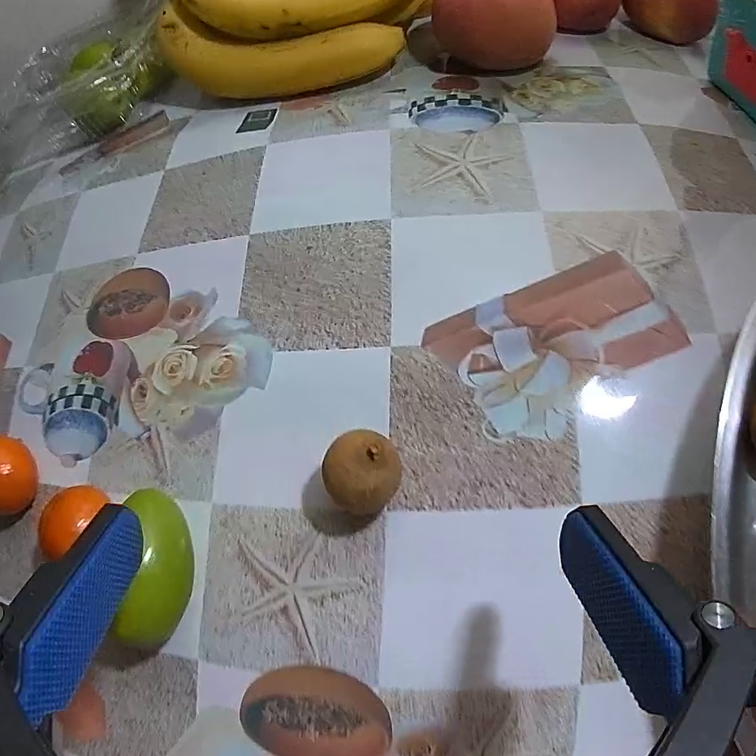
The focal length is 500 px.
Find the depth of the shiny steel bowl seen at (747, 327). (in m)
0.124 m

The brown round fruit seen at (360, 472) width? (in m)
0.026 m

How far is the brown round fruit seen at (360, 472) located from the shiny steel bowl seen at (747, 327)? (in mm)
136 mm

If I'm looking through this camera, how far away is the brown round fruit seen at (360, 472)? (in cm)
14.7 cm

